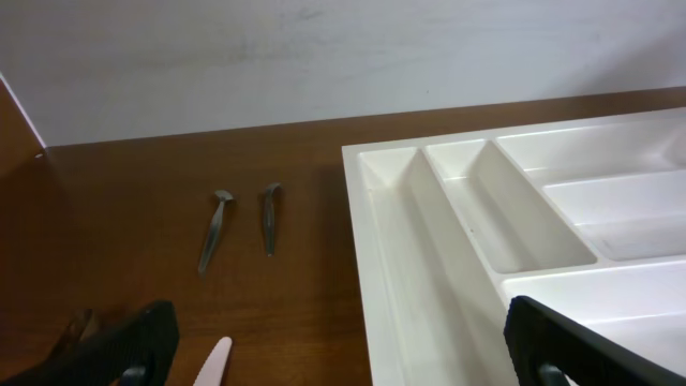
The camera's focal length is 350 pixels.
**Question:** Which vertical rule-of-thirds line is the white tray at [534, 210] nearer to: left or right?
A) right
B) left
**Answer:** A

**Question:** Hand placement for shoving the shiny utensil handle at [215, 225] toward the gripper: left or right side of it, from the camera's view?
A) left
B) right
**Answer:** A

